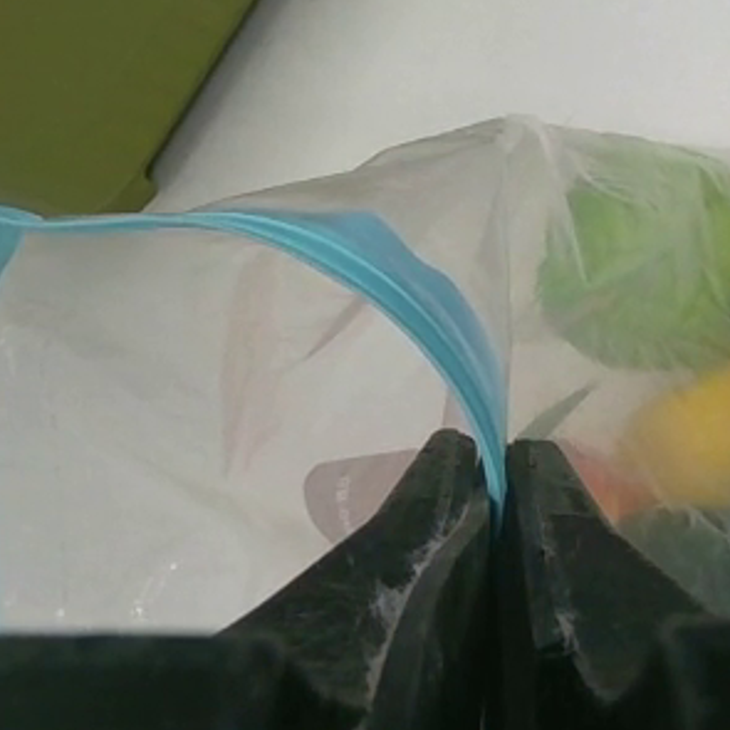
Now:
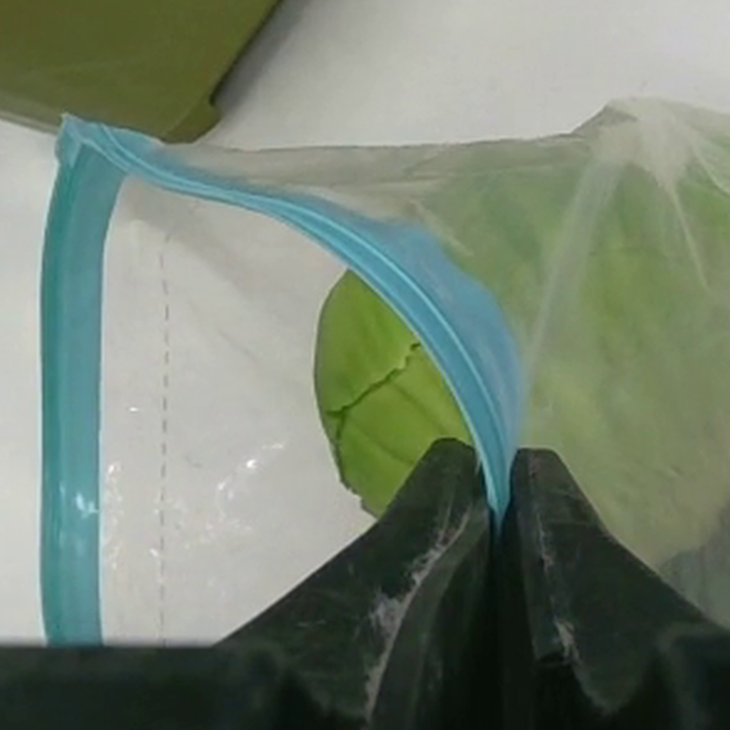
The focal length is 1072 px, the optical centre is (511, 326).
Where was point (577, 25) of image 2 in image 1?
[497, 73]
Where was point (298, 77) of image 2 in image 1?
[230, 146]
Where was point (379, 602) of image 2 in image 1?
on the gripper
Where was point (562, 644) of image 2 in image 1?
on the gripper
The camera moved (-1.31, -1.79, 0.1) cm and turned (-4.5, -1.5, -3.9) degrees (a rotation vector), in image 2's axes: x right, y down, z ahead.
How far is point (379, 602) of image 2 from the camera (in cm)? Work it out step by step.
Match in image 1: it moves with the camera, so can't triangulate
Depth by eye: about 8.8 cm
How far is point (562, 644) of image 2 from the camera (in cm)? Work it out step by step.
Match in image 1: it moves with the camera, so can't triangulate
Depth by eye: about 7.7 cm
